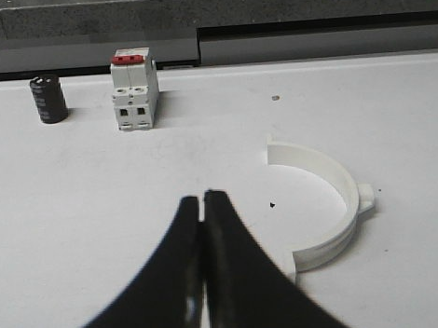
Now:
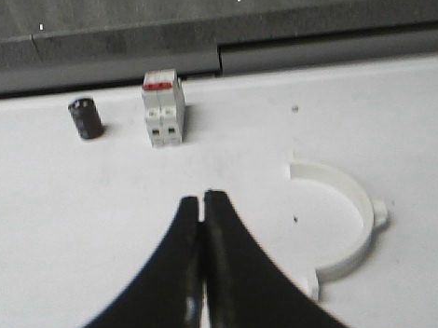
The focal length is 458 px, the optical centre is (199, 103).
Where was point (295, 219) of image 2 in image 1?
[272, 204]
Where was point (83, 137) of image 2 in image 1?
[44, 119]
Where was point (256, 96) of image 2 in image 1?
[235, 84]
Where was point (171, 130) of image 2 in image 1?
[140, 111]
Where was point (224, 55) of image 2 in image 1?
[202, 43]
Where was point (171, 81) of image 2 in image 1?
[144, 56]
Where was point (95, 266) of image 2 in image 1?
[43, 249]
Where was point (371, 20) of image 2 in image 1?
[358, 9]
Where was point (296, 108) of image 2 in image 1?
[277, 97]
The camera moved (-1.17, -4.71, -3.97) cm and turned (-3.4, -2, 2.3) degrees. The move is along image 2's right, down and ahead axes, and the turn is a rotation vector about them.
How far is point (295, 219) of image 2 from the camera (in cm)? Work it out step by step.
Same point in image 1: (272, 204)
Lens distortion: small
With the camera's turn undone = (272, 204) rotated by (3.4, 2, -2.3) degrees = (291, 173)
Disparity in y = 173 - 219 = -46 px
Pixels from centre = 173 - 103 = 70 px
Depth = (focal length * move down - pixels from centre * move ahead) / disparity = (458 * (-4.71) - 70 * (-3.97)) / (-46) = (-2157.18 - (-277.9)) / (-46) = -1879.28 / (-46) = 40.9 cm
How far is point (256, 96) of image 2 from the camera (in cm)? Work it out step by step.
Same point in image 1: (235, 84)
Lens distortion: small
With the camera's turn undone = (235, 84) rotated by (3.4, 2, -2.3) degrees = (250, 55)
Disparity in y = 55 - 96 = -41 px
Pixels from centre = 55 - 103 = -48 px
Depth = (focal length * move down - pixels from centre * move ahead) / disparity = (458 * (-4.71) - (-48) * (-3.97)) / (-41) = (-2157.18 - 190.56) / (-41) = -2347.74 / (-41) = 57.3 cm
